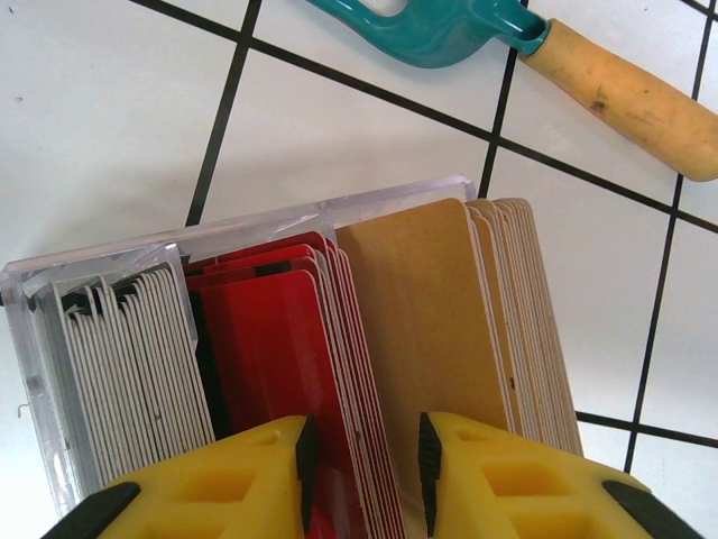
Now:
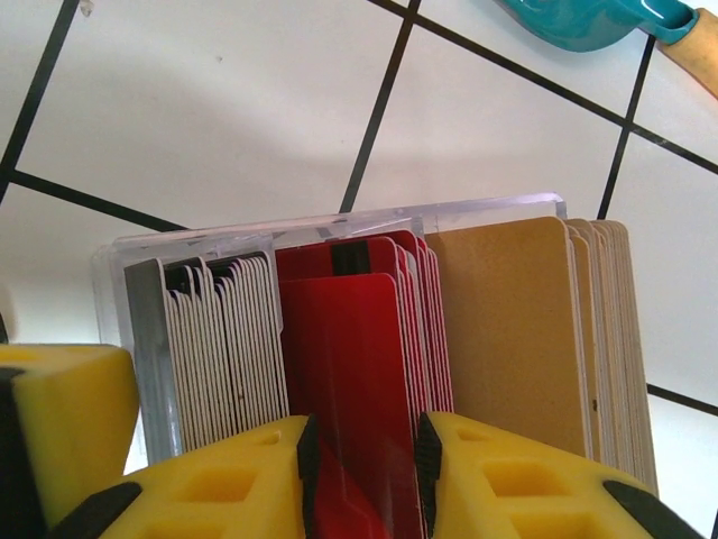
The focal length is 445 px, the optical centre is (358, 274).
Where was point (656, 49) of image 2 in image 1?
[520, 62]
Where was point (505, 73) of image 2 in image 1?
[356, 93]
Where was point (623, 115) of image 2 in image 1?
[489, 129]
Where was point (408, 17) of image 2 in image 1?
[242, 41]
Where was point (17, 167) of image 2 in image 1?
out of view
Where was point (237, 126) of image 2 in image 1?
[50, 169]
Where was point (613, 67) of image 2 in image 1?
[470, 83]
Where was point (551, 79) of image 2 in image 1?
[408, 96]
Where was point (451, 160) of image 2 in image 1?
[301, 188]
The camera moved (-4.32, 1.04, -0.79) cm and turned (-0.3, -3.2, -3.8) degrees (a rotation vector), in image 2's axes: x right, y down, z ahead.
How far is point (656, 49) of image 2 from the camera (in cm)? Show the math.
Same point in image 1: (520, 62)
Lens distortion: small
With the camera's turn undone = (520, 62) rotated by (0.3, 3.2, 3.8) degrees = (563, 66)
Shift in x = 563 − 656 = -93 px
Pixels from centre = 563 − 358 = 205 px
Depth = (focal length × move right − pixels from centre × move ahead) / shift = (445 × (-4.32) − 205 × (-0.79)) / (-93) = (-1922.4 − (-161.95)) / (-93) = -1760.45 / (-93) = 18.9 cm
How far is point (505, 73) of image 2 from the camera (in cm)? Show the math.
Same point in image 1: (356, 93)
Lens distortion: small
With the camera's turn undone = (356, 93) rotated by (0.3, 3.2, 3.8) degrees = (393, 91)
Shift in x = 393 − 505 = -112 px
Pixels from centre = 393 − 358 = 35 px
Depth = (focal length × move right − pixels from centre × move ahead) / shift = (445 × (-4.32) − 35 × (-0.79)) / (-112) = (-1922.4 − (-27.65)) / (-112) = -1894.75 / (-112) = 16.9 cm
